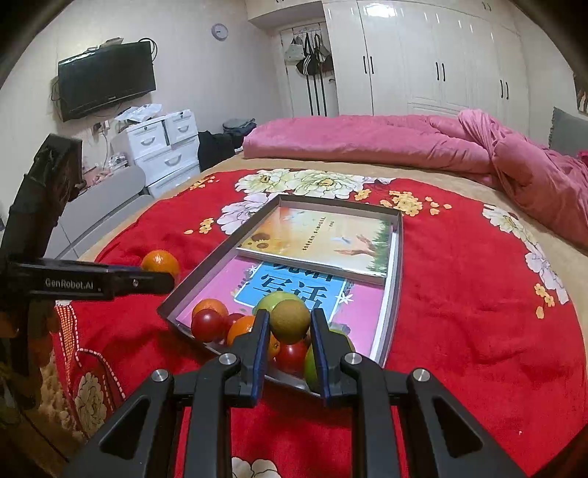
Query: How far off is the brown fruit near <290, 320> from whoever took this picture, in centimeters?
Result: About 10.9 centimeters from the camera.
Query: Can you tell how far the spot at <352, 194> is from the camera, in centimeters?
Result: 43.1 centimeters, roughly.
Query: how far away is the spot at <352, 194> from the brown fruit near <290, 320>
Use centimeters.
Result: About 37.9 centimeters.
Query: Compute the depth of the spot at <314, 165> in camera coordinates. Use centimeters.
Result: Looks like 66.0 centimeters.
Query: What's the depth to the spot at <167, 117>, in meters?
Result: Looks like 1.115 meters.
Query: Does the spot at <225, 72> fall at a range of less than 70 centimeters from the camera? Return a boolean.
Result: false
